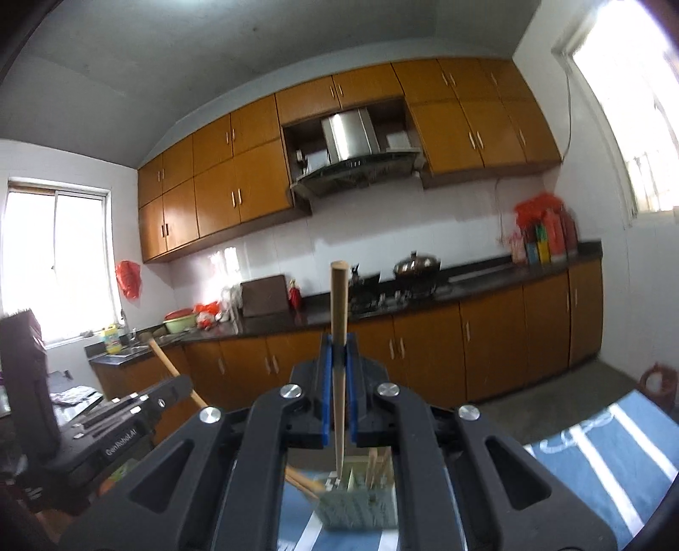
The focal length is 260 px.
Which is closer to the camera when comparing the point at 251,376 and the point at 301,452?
the point at 301,452

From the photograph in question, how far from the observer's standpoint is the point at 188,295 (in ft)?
7.582

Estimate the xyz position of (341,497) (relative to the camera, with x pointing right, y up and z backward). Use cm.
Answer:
(0.5, -30.0, -25.7)

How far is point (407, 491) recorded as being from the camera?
0.041m

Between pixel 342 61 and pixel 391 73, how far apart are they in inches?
16.28

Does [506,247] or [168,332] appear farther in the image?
[168,332]

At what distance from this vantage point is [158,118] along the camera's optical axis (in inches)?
62.70

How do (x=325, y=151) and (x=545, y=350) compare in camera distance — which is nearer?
(x=545, y=350)

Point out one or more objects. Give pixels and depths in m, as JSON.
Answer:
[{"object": "range hood", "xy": [357, 165], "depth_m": 1.487}]

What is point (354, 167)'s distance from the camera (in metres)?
1.496

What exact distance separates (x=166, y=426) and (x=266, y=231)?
5.641ft

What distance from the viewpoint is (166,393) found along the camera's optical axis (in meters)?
0.155

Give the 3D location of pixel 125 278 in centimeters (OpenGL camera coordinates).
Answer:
(-182.5, -2.0, -168.6)

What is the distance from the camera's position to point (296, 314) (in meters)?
1.784

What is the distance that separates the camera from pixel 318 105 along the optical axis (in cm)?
156.7

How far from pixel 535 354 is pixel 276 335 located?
64.11 inches

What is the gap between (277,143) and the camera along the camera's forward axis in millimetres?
1633

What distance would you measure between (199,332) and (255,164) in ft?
4.413
